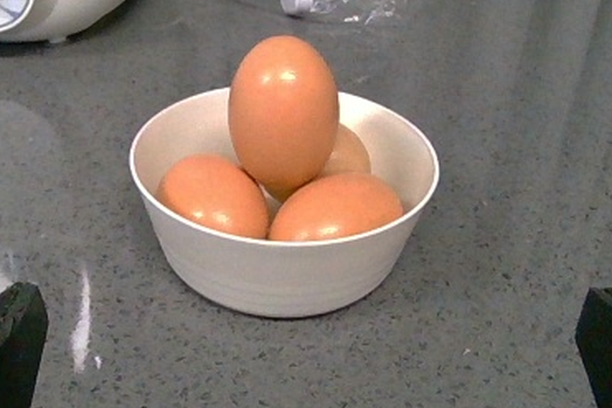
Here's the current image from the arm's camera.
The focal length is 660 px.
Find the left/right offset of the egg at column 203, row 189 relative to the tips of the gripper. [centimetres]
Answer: 2.4cm left
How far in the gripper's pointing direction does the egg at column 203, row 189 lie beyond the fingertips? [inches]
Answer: 5.1in
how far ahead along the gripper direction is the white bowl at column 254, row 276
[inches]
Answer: 3.7in
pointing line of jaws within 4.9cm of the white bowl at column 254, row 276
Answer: no
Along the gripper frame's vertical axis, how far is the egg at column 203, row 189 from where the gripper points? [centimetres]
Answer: 6.2cm down
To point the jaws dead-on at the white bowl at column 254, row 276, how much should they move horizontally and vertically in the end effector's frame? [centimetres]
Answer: 0.6cm left / 7.5cm down
